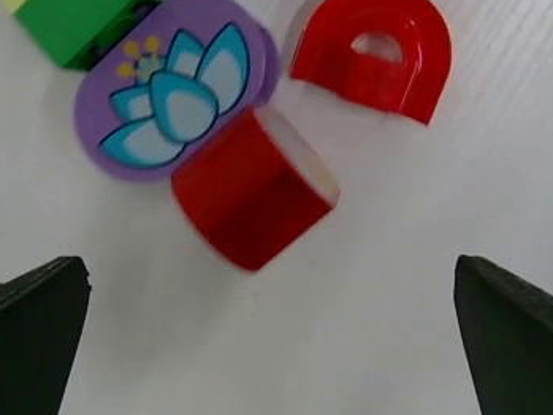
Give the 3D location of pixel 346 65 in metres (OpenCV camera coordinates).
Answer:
(0.023, -0.046, 0.200)

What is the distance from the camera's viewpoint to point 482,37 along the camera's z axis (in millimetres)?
211

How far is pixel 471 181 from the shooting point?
0.230 metres

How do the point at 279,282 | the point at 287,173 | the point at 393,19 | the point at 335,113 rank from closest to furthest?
the point at 287,173, the point at 393,19, the point at 335,113, the point at 279,282

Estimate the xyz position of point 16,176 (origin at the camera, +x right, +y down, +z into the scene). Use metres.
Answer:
(-0.092, -0.011, 0.222)

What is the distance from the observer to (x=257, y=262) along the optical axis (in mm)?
175

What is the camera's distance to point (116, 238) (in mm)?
232

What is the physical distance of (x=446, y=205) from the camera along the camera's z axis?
23.4cm

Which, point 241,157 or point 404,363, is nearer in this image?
point 241,157

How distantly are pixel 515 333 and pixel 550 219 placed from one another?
14.4 centimetres

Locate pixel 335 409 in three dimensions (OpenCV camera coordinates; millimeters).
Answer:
(25, 87, 266)

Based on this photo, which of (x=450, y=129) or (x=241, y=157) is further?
(x=450, y=129)

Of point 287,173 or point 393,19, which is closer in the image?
point 287,173

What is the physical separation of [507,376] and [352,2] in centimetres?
12.8

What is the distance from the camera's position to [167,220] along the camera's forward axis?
0.756 ft

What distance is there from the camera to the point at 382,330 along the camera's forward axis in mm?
253

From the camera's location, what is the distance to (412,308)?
0.249 metres

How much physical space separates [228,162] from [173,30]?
1.61 inches

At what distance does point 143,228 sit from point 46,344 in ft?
0.341

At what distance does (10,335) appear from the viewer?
11.3 centimetres

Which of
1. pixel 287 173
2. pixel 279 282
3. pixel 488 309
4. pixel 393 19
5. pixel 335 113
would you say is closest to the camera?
pixel 488 309

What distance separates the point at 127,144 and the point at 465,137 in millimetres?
120

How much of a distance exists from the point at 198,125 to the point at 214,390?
128mm
